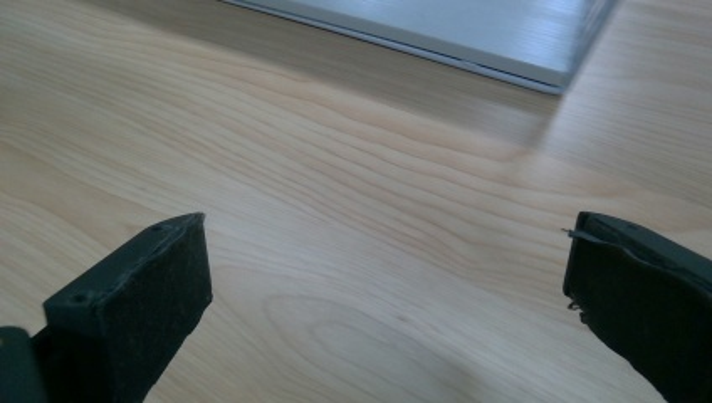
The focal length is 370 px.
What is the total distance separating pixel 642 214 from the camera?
0.19 metres

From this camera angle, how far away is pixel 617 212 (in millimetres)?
190

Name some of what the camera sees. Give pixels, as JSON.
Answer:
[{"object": "basket", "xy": [469, 32]}]
